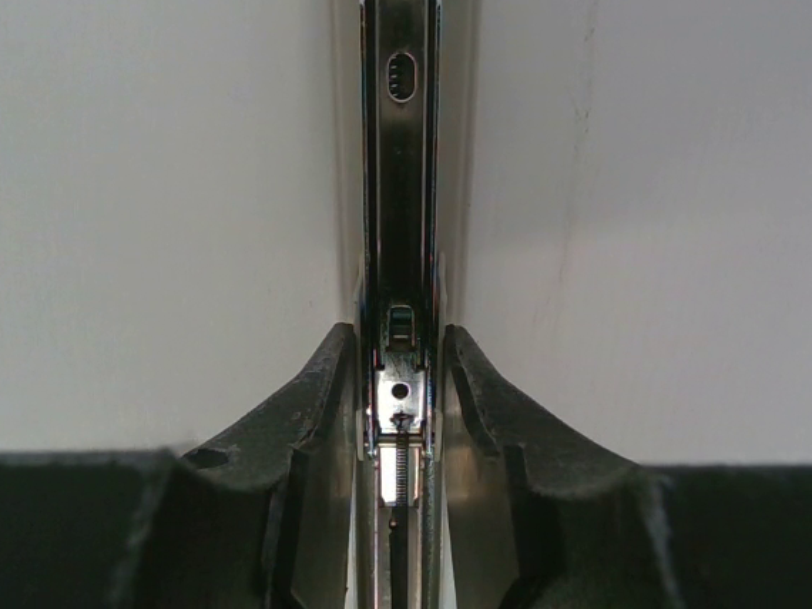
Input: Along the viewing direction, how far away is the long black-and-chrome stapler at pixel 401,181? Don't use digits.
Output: thirteen centimetres
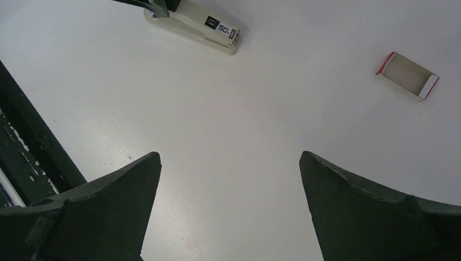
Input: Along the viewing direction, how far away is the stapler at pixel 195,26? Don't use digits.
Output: thirty centimetres
